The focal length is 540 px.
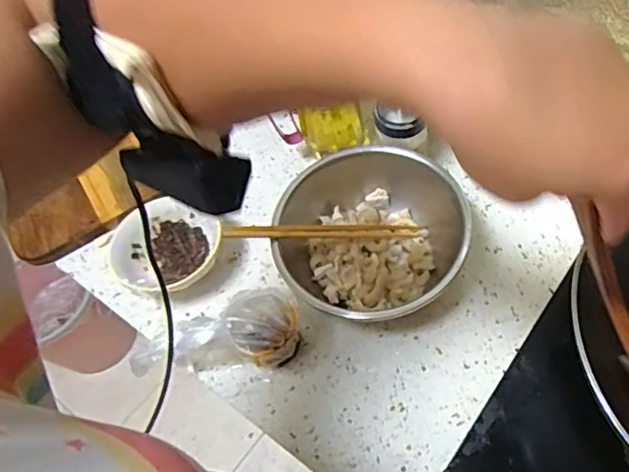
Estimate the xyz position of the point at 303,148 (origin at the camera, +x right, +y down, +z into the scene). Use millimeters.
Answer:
(-9, -121, 764)

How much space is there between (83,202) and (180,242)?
13.9cm

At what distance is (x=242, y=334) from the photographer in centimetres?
56.4

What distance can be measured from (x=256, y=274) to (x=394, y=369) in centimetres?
20.6

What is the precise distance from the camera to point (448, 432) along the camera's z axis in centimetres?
54.6

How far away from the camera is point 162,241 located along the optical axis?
70.3cm

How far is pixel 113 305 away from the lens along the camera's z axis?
27.52 inches

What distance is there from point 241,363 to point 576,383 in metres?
0.37

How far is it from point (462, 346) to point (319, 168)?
266 mm

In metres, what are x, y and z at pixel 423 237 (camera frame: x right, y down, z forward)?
(0.138, 0.002, 0.657)

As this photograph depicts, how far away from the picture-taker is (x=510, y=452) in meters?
0.51

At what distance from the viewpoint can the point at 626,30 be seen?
58.1 centimetres

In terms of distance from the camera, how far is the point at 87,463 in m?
0.25

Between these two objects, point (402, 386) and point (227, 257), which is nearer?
point (402, 386)

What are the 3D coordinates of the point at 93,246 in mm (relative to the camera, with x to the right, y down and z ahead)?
(-262, 13, 741)

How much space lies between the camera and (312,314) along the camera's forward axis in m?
0.63

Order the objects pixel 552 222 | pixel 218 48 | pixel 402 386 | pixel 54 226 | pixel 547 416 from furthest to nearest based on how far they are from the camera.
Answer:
pixel 54 226 > pixel 552 222 > pixel 402 386 > pixel 547 416 > pixel 218 48

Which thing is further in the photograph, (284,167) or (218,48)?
(284,167)

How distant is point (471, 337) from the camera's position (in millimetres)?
590

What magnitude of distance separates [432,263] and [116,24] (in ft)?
1.57

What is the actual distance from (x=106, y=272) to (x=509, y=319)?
48.7 cm

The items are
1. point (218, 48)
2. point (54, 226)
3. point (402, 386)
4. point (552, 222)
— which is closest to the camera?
point (218, 48)
